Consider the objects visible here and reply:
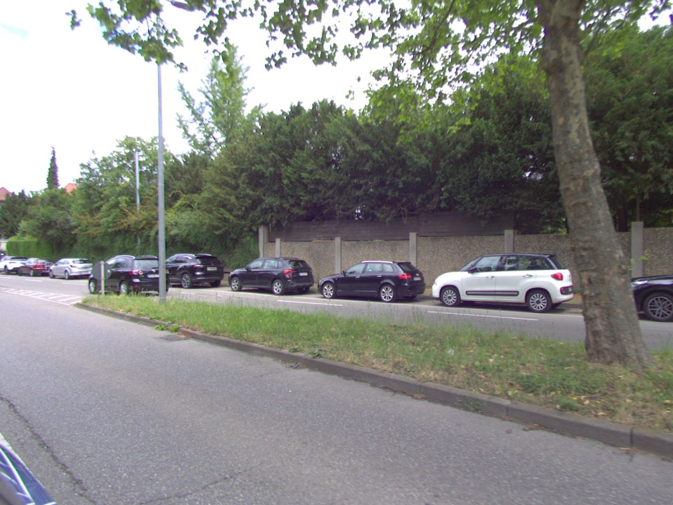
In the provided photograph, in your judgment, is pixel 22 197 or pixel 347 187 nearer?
pixel 347 187

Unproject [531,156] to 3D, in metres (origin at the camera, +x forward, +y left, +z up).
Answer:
(14.98, -6.85, 3.27)

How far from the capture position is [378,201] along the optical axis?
62.4 ft

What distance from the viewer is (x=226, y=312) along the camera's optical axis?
935cm

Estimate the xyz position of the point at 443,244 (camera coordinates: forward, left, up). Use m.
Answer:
(17.40, -4.31, 0.30)

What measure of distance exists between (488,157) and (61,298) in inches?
644

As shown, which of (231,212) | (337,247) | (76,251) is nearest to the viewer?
(337,247)

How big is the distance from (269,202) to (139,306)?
11.9m

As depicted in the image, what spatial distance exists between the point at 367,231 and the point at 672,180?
37.7ft

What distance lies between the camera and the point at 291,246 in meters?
22.6

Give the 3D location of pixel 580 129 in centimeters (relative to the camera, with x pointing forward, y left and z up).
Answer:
(450, -259, 127)

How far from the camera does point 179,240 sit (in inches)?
1094

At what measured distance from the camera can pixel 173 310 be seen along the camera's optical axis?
10.3 meters

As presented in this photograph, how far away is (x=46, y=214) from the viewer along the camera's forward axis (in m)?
36.1

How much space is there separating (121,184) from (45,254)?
17.1 m

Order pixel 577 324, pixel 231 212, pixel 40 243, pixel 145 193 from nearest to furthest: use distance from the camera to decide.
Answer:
pixel 577 324, pixel 231 212, pixel 145 193, pixel 40 243

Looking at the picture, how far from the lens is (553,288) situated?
11.5 meters

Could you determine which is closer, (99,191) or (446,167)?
(446,167)

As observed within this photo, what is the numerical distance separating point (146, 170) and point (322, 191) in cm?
1978

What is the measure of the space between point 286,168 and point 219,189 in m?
4.37

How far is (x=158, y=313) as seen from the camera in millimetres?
10121

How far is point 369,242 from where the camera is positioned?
1956 centimetres

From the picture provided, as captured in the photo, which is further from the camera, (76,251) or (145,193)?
(76,251)
